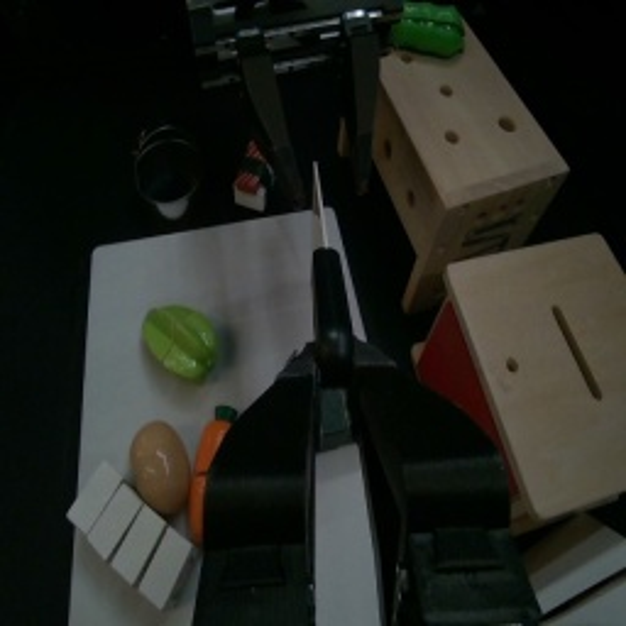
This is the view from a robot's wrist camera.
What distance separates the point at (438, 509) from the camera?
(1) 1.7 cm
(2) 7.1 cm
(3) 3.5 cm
2

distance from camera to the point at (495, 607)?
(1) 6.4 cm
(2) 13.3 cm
1

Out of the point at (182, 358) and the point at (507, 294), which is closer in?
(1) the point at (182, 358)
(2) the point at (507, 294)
2

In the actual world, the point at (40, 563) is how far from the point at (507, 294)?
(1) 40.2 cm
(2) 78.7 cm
1

